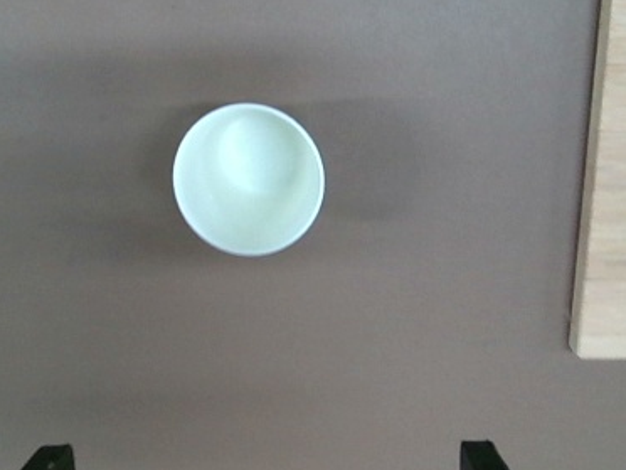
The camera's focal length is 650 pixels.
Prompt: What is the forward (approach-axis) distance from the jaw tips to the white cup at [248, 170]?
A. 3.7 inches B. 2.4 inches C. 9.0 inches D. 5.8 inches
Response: C.

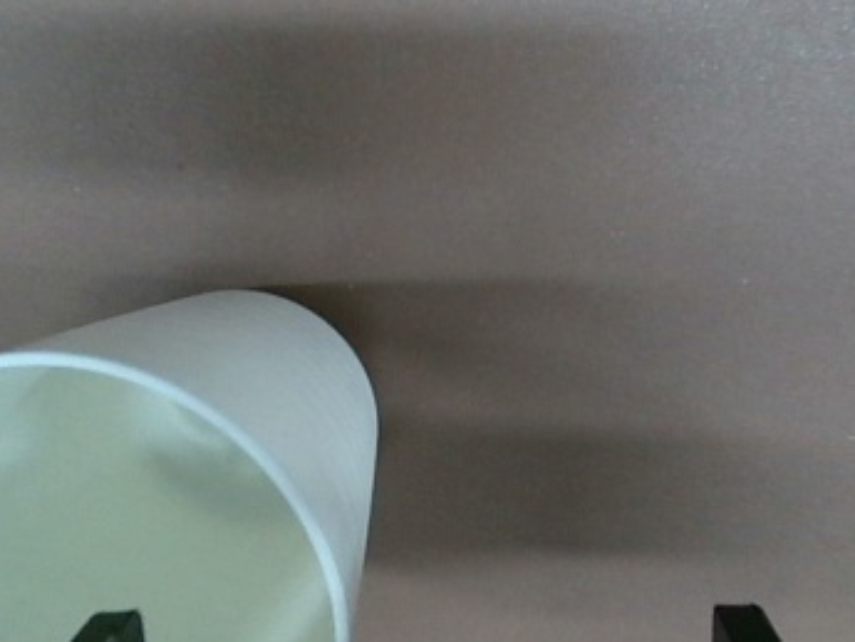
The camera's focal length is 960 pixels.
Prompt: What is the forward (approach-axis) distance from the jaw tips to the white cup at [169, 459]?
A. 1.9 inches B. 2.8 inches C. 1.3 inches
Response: A.

